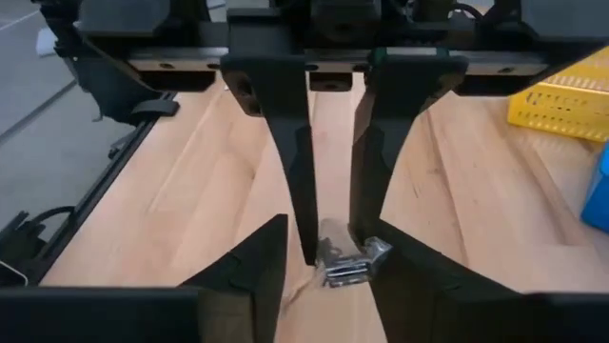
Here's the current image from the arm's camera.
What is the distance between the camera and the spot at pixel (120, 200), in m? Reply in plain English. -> The spot at pixel (120, 200) appears at a camera distance of 0.299 m.
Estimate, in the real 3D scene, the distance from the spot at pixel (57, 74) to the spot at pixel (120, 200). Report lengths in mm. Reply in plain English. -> In the real scene, the spot at pixel (57, 74) and the spot at pixel (120, 200) are separated by 2721 mm, point to point.
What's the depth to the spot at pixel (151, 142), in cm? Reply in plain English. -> The camera sees the spot at pixel (151, 142) at a depth of 35.9 cm.
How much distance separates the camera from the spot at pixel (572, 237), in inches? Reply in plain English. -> The distance from the camera to the spot at pixel (572, 237) is 9.4 in.
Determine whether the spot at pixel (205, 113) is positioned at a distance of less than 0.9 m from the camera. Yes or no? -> yes
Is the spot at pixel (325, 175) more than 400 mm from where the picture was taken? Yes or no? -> no
